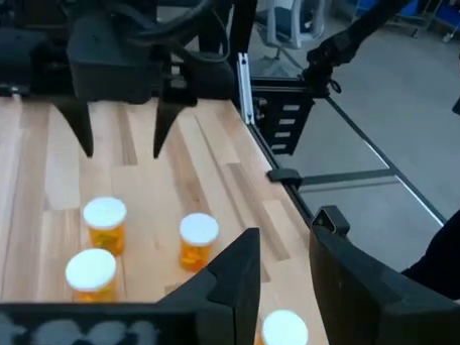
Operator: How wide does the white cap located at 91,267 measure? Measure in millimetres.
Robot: about 45 millimetres
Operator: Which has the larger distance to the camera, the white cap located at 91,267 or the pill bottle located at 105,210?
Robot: the pill bottle
